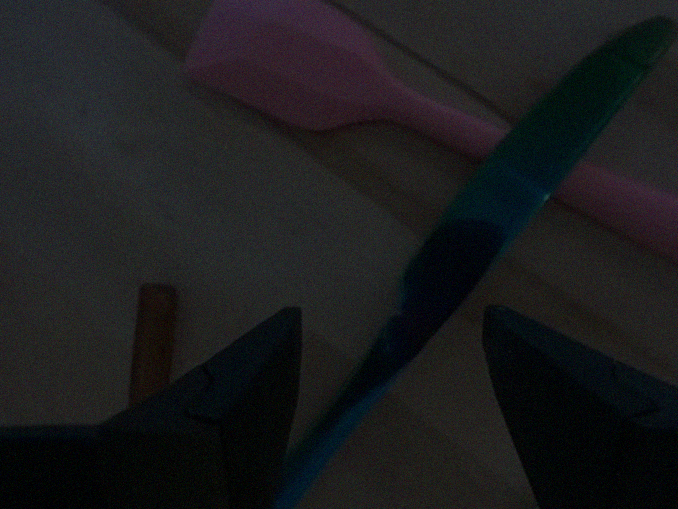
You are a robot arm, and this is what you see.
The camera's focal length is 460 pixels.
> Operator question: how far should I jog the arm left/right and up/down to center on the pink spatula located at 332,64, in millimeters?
left by 19 mm; up by 60 mm
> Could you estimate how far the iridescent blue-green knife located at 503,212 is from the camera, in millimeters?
129 mm
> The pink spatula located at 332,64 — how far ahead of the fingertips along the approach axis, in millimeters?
59 mm
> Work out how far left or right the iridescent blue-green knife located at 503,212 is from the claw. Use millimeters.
right by 30 mm
